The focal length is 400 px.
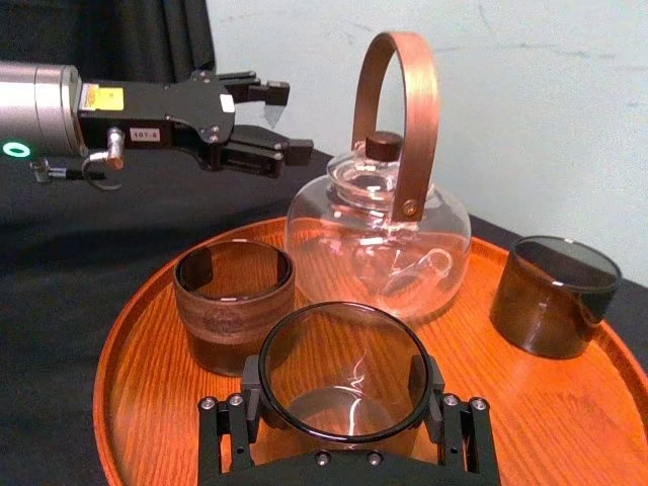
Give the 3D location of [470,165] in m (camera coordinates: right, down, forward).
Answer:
(0.168, -0.098, 0.464)

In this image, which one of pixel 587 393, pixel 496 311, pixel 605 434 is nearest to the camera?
pixel 605 434

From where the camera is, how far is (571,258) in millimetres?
279

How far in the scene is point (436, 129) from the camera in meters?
0.218

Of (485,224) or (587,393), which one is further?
(485,224)

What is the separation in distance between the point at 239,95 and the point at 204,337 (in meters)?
0.202

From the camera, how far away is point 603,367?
0.845ft

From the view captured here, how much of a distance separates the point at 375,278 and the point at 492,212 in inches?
10.37

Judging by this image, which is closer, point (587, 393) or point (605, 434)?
point (605, 434)

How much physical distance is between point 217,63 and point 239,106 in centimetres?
12.6

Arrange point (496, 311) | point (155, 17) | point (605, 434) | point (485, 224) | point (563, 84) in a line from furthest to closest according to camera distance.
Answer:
point (155, 17) → point (485, 224) → point (563, 84) → point (496, 311) → point (605, 434)

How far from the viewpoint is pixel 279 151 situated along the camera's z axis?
26.9 centimetres

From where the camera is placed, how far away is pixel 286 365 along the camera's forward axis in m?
0.182

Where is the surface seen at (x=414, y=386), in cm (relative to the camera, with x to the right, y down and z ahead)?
(3.8, 5.9, 17.0)

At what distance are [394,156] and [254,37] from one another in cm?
59.7

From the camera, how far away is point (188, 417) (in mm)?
212

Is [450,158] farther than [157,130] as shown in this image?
Yes

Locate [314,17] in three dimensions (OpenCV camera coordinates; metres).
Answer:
(-0.018, -0.351, 0.600)

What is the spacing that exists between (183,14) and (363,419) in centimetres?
92.1

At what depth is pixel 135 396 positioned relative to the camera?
0.222 metres

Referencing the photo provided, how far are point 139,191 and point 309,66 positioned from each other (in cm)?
34.0

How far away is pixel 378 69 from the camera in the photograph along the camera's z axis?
290 mm

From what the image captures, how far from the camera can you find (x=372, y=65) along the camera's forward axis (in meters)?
0.288
